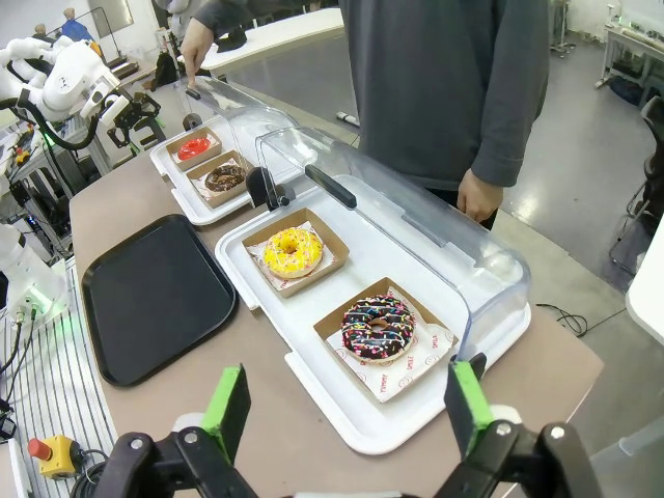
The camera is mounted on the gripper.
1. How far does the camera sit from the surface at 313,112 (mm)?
2731
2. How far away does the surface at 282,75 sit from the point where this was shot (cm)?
345.9
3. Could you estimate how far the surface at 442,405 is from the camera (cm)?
39.5
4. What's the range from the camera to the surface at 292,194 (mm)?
668
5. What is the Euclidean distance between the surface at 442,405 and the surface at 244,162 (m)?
0.649
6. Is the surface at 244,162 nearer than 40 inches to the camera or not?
Yep.
